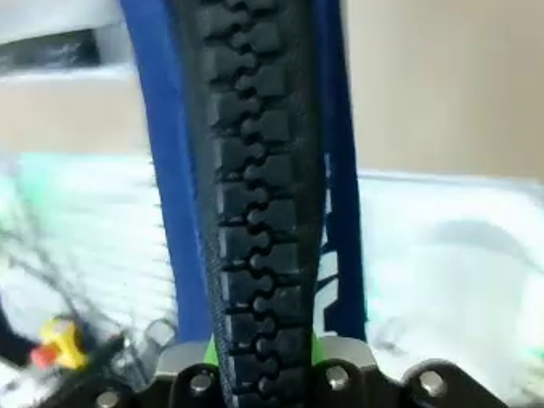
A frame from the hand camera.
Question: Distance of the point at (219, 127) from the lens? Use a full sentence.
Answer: The point at (219, 127) lies at roughly 0.09 m from the camera.

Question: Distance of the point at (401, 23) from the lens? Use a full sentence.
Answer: The point at (401, 23) lies at roughly 0.33 m from the camera.

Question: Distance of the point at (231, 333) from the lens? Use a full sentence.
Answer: The point at (231, 333) lies at roughly 0.10 m from the camera.

